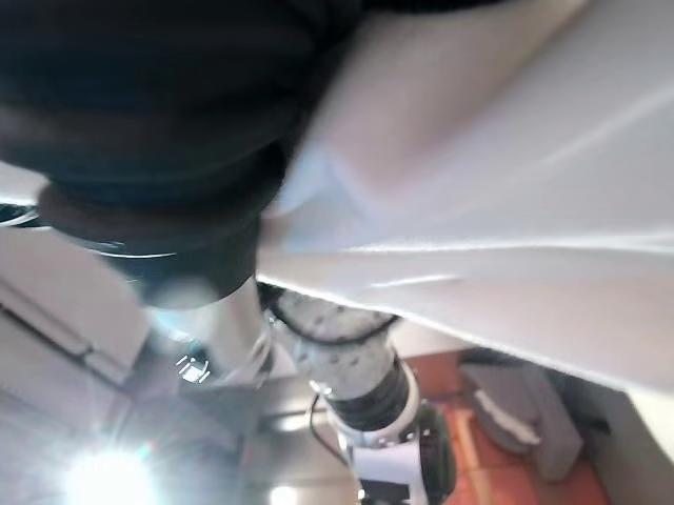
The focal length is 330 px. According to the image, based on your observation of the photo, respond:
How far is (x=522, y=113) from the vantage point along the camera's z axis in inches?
2.55

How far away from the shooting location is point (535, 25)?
6.9 cm

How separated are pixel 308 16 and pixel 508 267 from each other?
0.08m

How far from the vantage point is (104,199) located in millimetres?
60

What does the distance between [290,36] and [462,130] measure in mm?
42

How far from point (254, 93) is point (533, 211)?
61 mm

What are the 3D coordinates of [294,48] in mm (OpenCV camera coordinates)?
(-4, -33, 50)

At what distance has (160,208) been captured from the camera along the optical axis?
6.1 cm

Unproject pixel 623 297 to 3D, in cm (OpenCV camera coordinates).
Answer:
(7.6, 0.7, 8.3)

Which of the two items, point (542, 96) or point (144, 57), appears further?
point (542, 96)

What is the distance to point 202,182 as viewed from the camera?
0.201 ft

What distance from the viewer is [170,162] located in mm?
49

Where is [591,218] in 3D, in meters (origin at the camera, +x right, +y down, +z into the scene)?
(0.054, -0.010, 0.067)

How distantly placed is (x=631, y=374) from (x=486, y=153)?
76 mm

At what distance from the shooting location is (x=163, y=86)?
4.4cm

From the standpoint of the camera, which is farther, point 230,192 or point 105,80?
point 230,192

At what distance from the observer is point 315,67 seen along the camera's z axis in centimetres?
6.3

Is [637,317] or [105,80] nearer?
[105,80]

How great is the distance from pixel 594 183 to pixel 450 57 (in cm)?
3.9

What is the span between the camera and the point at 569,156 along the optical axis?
0.206 ft
